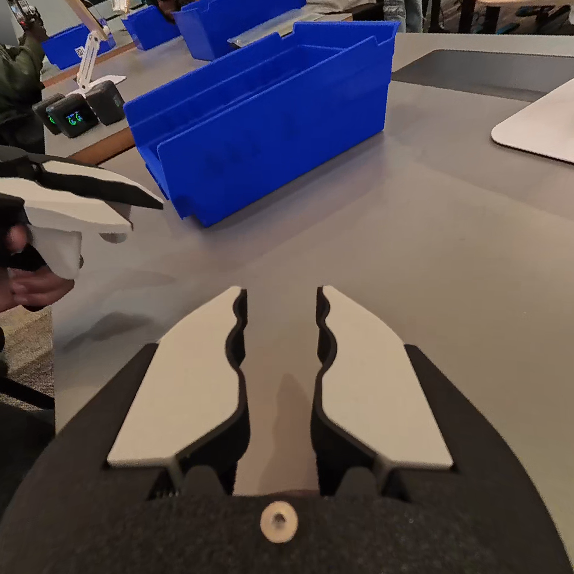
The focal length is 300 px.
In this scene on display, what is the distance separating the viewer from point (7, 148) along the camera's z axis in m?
0.239

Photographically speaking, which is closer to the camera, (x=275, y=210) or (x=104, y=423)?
(x=104, y=423)

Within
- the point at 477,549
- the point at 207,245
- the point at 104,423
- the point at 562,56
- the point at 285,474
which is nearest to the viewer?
the point at 477,549

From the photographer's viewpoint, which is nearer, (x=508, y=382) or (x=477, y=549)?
(x=477, y=549)

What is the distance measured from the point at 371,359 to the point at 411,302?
0.157 m

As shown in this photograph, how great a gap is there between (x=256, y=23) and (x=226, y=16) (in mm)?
79

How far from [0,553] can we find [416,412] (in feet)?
0.269

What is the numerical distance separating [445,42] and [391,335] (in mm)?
681

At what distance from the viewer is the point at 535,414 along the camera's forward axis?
0.159 m

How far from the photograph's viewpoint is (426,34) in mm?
618

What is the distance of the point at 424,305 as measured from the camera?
0.223m

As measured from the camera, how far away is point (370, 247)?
27.7cm

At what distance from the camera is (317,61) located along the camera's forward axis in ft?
1.551

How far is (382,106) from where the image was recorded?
15.34 inches

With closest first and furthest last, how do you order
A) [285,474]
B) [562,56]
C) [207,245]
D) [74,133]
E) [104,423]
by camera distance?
[104,423]
[285,474]
[207,245]
[562,56]
[74,133]

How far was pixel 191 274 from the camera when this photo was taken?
315 millimetres

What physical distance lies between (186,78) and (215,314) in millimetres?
462

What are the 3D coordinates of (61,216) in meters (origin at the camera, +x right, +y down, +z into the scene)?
(-0.136, -0.041, 0.186)

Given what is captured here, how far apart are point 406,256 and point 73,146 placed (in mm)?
713

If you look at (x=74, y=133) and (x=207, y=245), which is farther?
(x=74, y=133)

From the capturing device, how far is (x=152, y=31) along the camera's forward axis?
1308 mm

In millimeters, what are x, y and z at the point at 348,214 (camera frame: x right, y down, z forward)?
(63, -70, 316)

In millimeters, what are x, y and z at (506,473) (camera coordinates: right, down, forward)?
(44, 37, 57)
